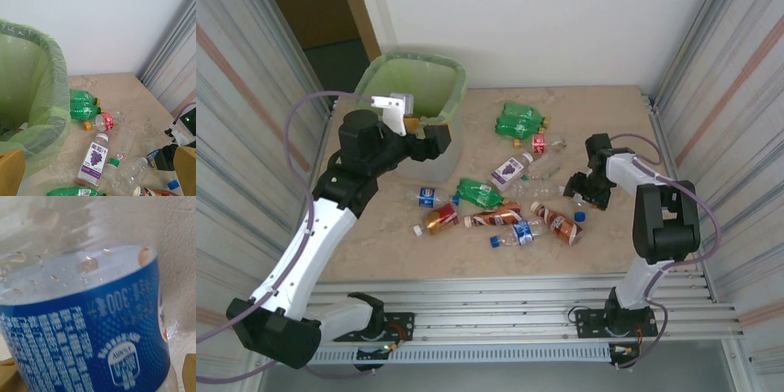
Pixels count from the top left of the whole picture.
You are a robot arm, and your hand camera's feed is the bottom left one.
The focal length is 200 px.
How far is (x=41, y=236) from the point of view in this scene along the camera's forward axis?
0.10 metres

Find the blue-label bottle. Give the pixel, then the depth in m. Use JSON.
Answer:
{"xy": [85, 343], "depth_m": 0.059}

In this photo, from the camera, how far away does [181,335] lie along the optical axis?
0.11 metres

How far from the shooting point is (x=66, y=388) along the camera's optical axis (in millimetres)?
61

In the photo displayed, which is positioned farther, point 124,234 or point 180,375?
point 180,375

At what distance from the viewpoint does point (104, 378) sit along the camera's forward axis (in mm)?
62

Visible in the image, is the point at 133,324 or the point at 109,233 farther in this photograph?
the point at 109,233

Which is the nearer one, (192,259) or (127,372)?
(127,372)

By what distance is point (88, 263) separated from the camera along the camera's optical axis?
0.201ft

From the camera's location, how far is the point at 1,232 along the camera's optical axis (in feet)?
0.35

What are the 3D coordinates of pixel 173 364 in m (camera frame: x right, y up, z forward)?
(0.044, -0.041, 0.114)

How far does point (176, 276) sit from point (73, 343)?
0.204 ft

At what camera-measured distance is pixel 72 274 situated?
0.196 ft

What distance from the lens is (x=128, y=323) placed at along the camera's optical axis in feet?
0.20

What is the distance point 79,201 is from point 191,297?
0.07m

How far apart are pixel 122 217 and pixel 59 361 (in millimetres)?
67

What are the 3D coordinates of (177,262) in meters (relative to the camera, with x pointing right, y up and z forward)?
(0.037, 0.015, 0.092)
